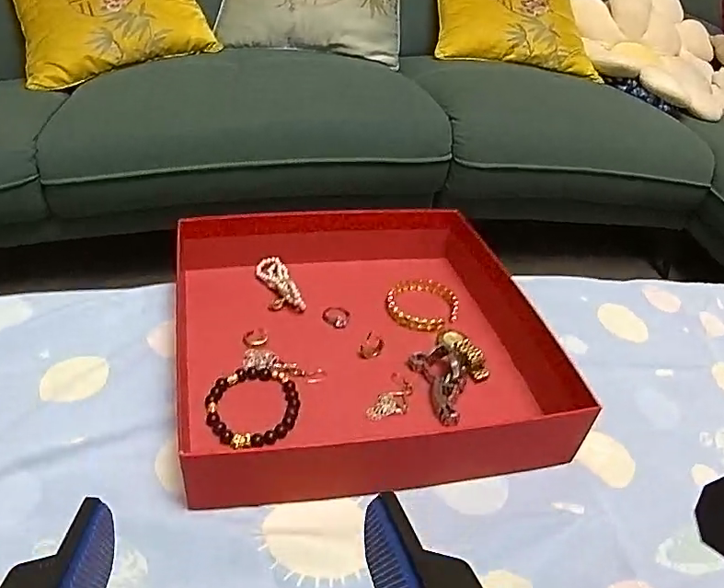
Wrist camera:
(1) Guess how far point x=458, y=49 is from the lens. In cm, please.
Solution: 124.8
(2) I need to know which of point x=706, y=581 and point x=362, y=140 is farther from the camera.
Solution: point x=362, y=140
(3) How far off is point x=592, y=403 from point x=458, y=49? In cm, please.
Solution: 113.0
(4) What's the camera-distance offset of point x=201, y=27 beyond point x=287, y=397? In cm, please.
Solution: 78.2
(5) how far away is point x=592, y=403 from the camera in this shot
In cm, please.
Solution: 31.7
(6) Find the depth of point x=657, y=360. In cm, please.
Solution: 43.8
